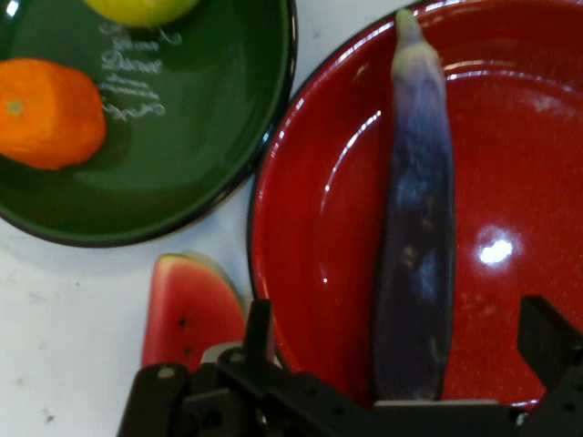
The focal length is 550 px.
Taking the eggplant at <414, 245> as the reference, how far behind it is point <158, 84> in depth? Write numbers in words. seventy millimetres
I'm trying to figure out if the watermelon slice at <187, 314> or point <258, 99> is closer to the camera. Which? the watermelon slice at <187, 314>
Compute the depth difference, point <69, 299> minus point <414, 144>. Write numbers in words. seventy-five millimetres
